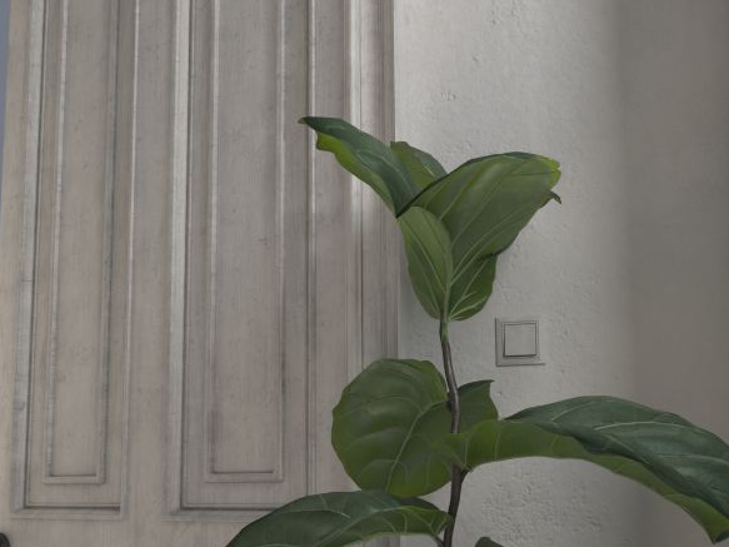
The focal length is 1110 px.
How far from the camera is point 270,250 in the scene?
81.1 inches

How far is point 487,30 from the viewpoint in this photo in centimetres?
189

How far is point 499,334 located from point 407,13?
590mm

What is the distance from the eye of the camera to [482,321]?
1813mm

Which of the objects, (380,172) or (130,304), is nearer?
(380,172)

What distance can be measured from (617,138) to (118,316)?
110 cm

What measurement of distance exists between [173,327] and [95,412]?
0.29 metres

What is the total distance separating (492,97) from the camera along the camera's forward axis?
1.87 metres

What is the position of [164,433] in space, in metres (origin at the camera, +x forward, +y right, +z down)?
(2.14, -0.38, 0.30)

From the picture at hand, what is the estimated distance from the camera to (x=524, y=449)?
4.44 feet

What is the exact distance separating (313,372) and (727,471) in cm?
83

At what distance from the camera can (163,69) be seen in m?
2.29

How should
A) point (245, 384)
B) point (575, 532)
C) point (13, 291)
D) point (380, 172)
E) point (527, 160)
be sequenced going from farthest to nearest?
point (13, 291) > point (245, 384) > point (575, 532) > point (527, 160) > point (380, 172)

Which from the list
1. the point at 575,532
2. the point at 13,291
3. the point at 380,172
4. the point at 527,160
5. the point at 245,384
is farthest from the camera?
the point at 13,291

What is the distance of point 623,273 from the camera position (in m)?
1.76

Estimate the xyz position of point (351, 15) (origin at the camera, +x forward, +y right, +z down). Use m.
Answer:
(1.95, -0.02, -0.45)

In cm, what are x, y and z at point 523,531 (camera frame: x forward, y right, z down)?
(174, 25, 41)

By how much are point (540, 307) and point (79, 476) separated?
3.56ft

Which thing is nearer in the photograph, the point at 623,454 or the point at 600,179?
the point at 623,454

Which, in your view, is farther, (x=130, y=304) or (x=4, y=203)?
(x=4, y=203)

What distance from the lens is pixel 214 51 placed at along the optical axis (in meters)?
2.22

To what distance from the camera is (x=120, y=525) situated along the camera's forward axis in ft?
7.21

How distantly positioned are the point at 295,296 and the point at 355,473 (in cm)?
41
